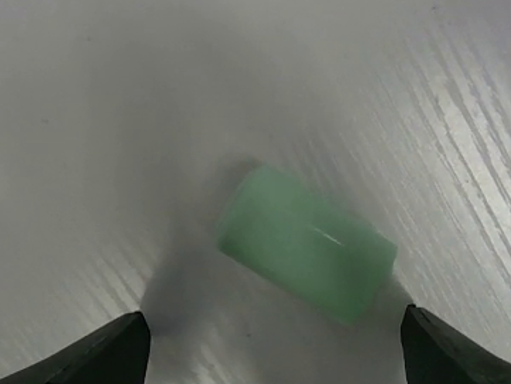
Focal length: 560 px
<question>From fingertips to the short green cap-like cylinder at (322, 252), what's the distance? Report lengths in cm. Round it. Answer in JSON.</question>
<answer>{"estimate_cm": 3}</answer>
